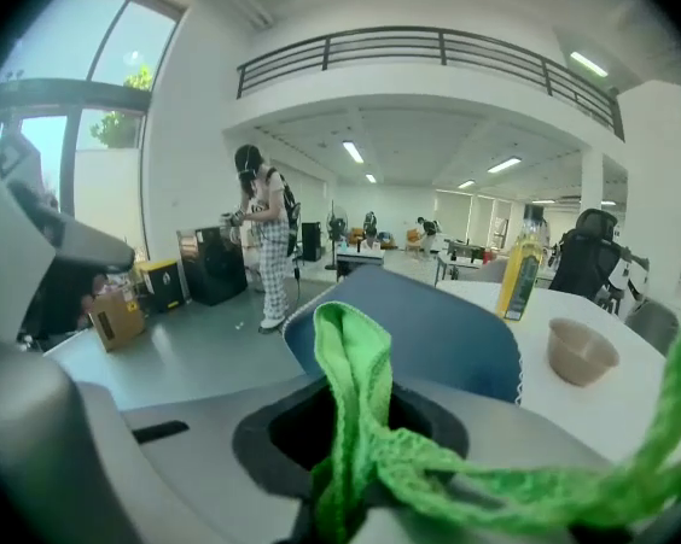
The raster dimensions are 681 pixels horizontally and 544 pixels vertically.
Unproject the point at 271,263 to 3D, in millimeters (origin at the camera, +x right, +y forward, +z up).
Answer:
(-551, 1405, 70)

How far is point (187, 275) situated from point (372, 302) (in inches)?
93.44

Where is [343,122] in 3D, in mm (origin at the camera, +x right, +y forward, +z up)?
(20, 2605, 2529)

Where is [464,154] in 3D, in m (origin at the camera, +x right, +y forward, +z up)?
(2.468, 2.898, 2.430)

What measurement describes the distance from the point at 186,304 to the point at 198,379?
1.32 meters

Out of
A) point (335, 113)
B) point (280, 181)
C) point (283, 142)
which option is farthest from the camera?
point (283, 142)

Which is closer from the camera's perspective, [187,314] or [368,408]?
[368,408]

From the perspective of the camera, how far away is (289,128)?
111.17 inches

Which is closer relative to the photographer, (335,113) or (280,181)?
(280,181)

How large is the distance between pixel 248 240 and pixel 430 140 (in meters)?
3.90

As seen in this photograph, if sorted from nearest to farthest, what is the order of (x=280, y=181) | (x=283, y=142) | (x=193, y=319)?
(x=280, y=181) → (x=193, y=319) → (x=283, y=142)

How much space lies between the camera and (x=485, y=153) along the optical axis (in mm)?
2664

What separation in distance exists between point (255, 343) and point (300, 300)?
0.80 meters

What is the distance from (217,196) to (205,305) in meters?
1.71

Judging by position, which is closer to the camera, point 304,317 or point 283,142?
point 304,317

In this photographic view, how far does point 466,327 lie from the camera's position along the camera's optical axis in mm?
152

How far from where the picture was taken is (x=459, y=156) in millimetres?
3014

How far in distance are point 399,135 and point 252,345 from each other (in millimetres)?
3882

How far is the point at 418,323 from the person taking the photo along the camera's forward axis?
0.636ft

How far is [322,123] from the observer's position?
8.762ft

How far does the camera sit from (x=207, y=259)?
1684mm

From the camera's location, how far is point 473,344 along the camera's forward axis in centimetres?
13.9

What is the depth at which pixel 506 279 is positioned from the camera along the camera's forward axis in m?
0.24
